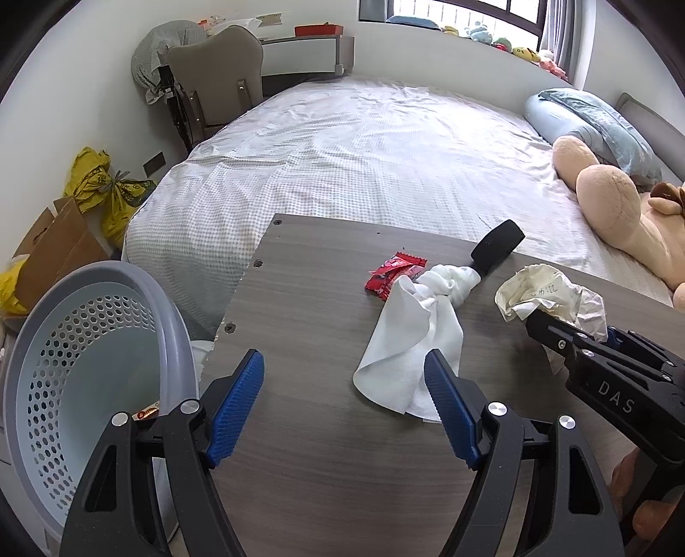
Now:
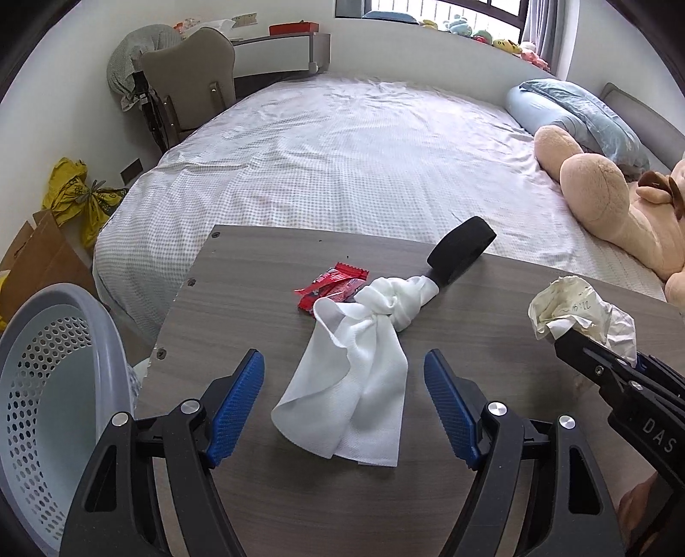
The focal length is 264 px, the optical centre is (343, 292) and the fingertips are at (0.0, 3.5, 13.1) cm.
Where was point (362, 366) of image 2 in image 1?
[428, 334]
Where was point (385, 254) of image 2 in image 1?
[435, 248]
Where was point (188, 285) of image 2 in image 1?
[254, 266]
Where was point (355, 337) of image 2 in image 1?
[424, 310]
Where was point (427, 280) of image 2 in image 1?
[472, 270]
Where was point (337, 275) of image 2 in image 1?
[400, 262]
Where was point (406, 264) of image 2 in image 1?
[453, 257]
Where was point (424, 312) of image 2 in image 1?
[469, 297]
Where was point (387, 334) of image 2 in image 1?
[446, 311]
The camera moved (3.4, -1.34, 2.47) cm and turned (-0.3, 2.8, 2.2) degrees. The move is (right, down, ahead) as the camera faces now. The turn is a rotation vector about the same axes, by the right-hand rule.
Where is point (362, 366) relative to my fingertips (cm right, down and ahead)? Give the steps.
Same point in image 1: (428, 334)
Lens distortion: too large to triangulate
Depth by eye ≈ 12.3 cm
Right of the camera = (x − centre x) × depth ÷ focal length = (362 − 343) × 12.3 ÷ 264 = 0.9 cm
Down from the camera = (y − centre y) × depth ÷ focal length = (366 − 292) × 12.3 ÷ 264 = 3.4 cm
From the fingertips = (right, down, depth) − fingertips = (0.9, 3.4, 12.3) − (0.0, 3.5, 13.1) = (0.9, -0.1, -0.8) cm
Between the fingers? yes
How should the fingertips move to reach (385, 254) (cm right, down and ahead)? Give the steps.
Same point in image 1: (435, 248)
Lens distortion: too large to triangulate
Depth by eye ≈ 18.8 cm
Right of the camera = (x − centre x) × depth ÷ focal length = (385 − 343) × 18.8 ÷ 264 = 3.0 cm
Down from the camera = (y − centre y) × depth ÷ focal length = (254 − 292) × 18.8 ÷ 264 = -2.7 cm
From the fingertips = (right, down, depth) − fingertips = (3.0, -2.7, 18.8) − (0.0, 3.5, 13.1) = (3.0, -6.2, 5.7) cm
Between the fingers? no
